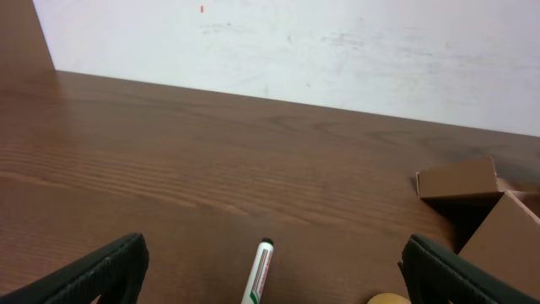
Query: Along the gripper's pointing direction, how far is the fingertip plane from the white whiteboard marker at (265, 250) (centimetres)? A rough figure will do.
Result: 13
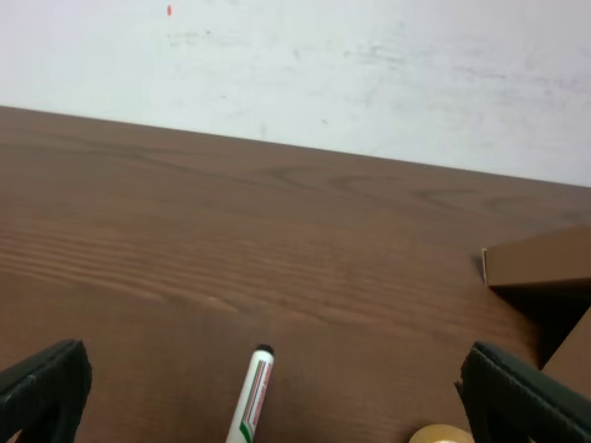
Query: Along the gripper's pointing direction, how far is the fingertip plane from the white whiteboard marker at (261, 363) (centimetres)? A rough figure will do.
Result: 13
